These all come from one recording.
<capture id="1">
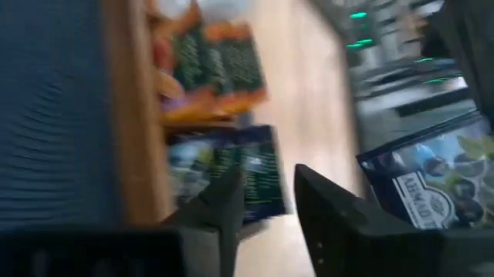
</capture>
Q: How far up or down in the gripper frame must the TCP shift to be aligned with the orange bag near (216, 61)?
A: 1.8in up.
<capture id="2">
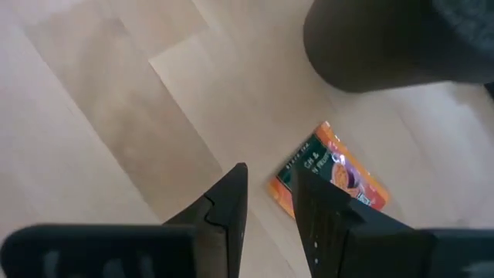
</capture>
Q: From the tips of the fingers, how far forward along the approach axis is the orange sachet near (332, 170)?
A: 2.4in.
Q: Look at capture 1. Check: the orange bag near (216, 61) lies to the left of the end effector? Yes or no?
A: Yes.
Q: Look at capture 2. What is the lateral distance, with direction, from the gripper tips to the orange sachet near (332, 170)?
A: 2.0in to the right.
